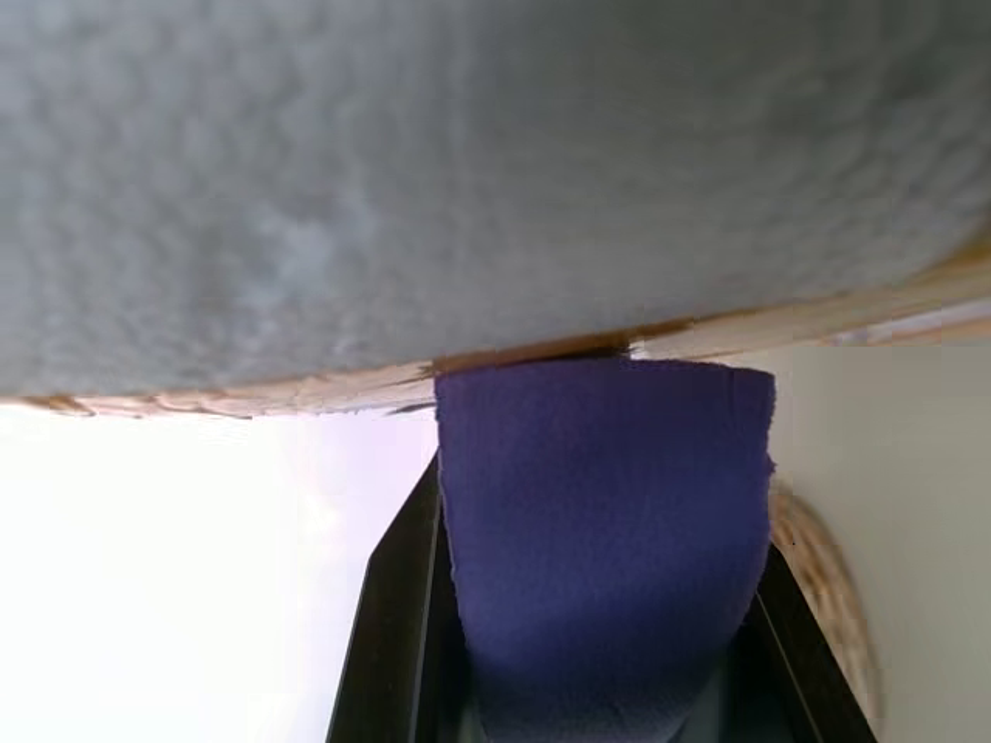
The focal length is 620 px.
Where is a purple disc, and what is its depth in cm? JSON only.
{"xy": [603, 542], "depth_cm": 6.1}
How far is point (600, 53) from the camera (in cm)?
4.0
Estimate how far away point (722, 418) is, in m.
0.061
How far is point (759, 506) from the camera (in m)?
0.062
